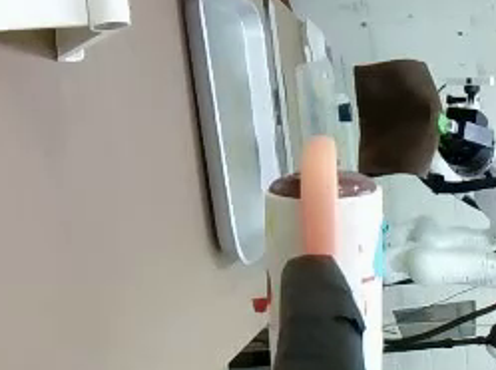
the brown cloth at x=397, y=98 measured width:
104 millimeters
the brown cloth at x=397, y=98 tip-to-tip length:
153 millimeters
